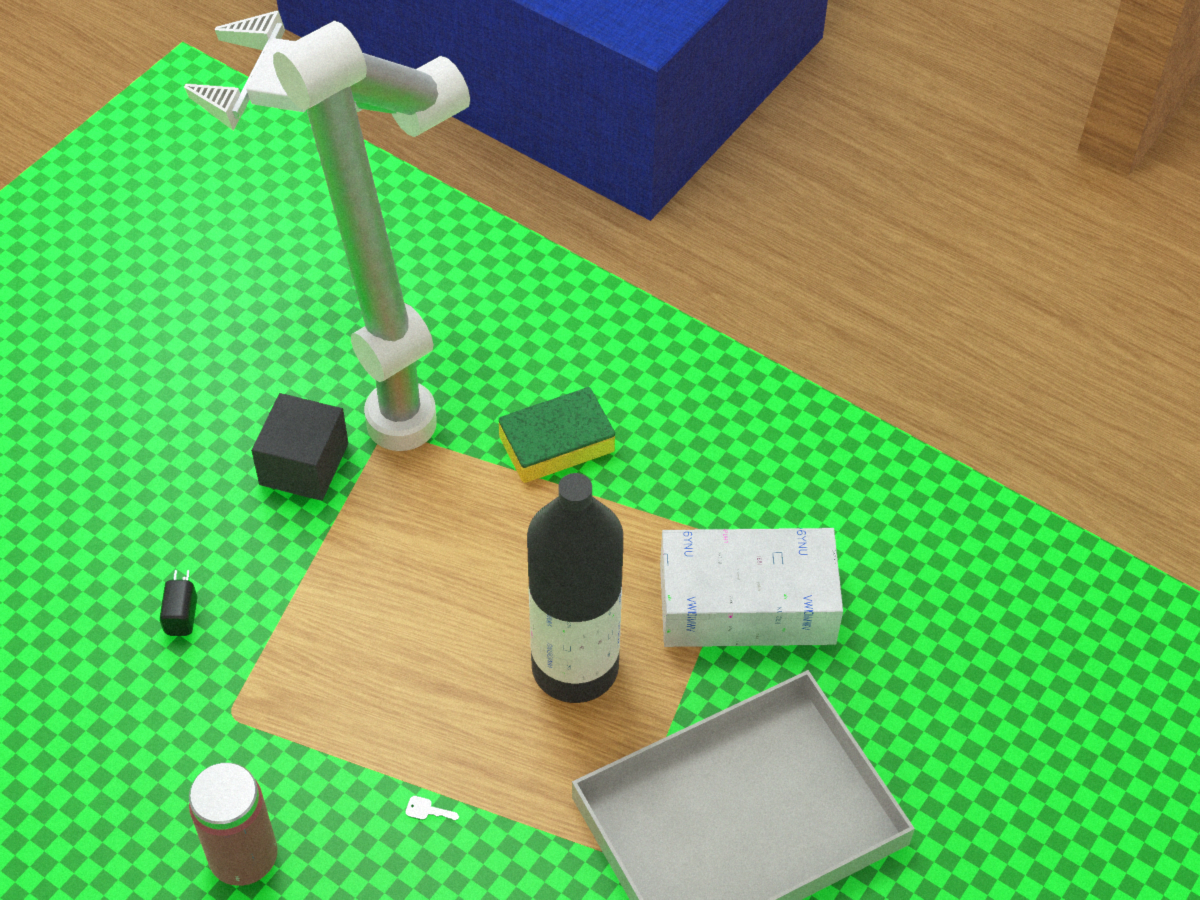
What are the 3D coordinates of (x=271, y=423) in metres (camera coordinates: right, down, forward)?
(-0.345, -0.028, 2.057)

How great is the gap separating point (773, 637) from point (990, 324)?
5.178 ft

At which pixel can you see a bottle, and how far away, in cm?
(575,593), 177.3 cm

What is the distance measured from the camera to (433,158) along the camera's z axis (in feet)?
11.90

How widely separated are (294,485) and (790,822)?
0.63 m

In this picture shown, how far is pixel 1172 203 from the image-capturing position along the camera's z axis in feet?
11.74

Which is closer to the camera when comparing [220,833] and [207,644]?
[220,833]

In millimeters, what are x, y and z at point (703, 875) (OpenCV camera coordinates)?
(97, 398, 1831)

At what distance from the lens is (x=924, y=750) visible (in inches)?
75.34

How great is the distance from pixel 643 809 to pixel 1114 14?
2537mm

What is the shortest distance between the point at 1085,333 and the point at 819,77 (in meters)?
0.76

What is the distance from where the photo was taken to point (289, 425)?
205.6 centimetres

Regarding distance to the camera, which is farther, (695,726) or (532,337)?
(532,337)

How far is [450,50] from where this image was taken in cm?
354.5

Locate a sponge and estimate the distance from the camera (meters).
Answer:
(556,434), 2.091 meters

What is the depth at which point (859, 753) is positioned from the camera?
1873mm

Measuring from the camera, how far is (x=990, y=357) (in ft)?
11.03

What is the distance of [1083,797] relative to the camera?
1886mm
